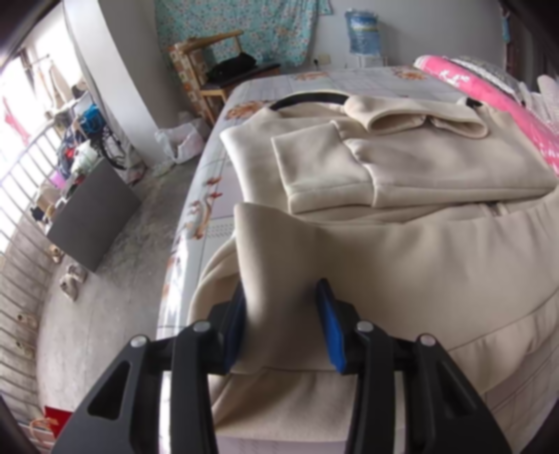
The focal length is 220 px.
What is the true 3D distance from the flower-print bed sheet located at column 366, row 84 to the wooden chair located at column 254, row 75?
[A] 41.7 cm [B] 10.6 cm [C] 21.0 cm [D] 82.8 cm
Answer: [D] 82.8 cm
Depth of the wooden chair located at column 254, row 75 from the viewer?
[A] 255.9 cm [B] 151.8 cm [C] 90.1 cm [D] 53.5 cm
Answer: [C] 90.1 cm
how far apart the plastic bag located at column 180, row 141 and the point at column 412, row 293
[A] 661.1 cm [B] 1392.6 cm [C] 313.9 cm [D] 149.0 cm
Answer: [D] 149.0 cm
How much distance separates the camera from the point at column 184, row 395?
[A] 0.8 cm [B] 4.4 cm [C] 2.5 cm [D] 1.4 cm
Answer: [B] 4.4 cm
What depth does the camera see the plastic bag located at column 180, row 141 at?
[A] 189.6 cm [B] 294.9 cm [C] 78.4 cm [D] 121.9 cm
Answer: [D] 121.9 cm
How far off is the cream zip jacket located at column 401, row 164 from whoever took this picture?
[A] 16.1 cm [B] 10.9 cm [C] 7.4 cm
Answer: [A] 16.1 cm
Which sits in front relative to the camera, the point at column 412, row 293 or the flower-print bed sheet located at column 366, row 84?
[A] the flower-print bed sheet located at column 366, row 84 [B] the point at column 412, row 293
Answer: [B] the point at column 412, row 293
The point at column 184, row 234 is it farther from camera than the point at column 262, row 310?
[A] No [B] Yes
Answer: [B] Yes
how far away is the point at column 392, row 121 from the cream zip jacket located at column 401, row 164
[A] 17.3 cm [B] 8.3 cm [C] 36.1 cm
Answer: [B] 8.3 cm
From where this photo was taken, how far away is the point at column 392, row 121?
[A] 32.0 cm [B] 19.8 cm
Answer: [B] 19.8 cm
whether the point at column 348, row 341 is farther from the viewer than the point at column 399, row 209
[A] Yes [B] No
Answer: [B] No
